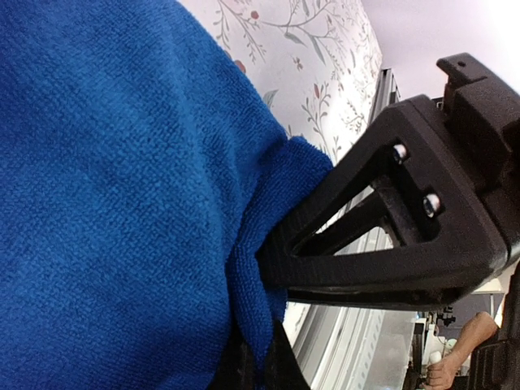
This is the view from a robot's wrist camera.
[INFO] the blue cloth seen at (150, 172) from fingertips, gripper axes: left 3 centimeters / up 6 centimeters / back 0 centimeters
